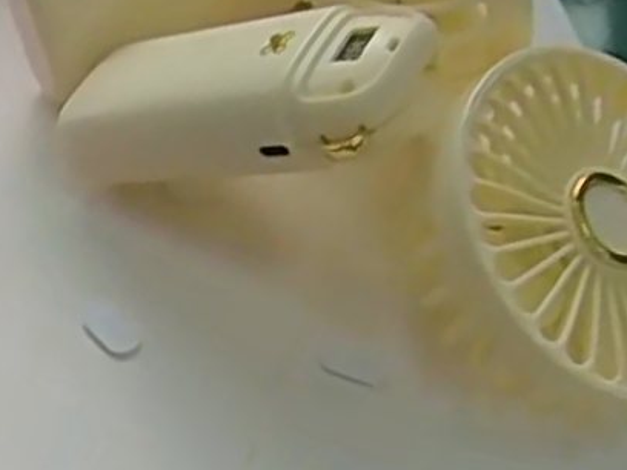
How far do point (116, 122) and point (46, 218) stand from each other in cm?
3.5

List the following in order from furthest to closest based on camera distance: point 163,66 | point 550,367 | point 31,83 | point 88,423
point 31,83 → point 163,66 → point 88,423 → point 550,367

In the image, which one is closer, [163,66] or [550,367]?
[550,367]

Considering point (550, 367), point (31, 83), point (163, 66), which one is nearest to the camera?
point (550, 367)

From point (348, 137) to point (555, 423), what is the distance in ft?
0.266

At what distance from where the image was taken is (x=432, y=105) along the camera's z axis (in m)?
0.266

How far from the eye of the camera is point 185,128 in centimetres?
28.5

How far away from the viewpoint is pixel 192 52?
0.302m

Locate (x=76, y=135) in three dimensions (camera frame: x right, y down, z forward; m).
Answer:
(-0.065, -0.027, 0.313)

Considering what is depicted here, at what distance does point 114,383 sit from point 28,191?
6.9 centimetres

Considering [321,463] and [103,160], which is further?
[103,160]

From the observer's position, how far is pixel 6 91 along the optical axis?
1.129 ft

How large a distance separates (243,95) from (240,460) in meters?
0.087

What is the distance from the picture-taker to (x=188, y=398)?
27.9 centimetres

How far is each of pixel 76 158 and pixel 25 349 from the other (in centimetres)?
6.0

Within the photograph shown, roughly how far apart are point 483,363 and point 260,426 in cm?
5.7

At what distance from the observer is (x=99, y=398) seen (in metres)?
0.277

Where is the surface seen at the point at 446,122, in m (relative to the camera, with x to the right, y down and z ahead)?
(0.030, -0.026, 0.262)

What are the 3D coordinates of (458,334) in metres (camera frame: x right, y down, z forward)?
(0.033, 0.023, 0.260)

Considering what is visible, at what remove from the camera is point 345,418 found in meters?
0.274

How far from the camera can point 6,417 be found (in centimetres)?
27.2

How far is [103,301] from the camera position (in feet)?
0.968

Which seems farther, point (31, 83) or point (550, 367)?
point (31, 83)
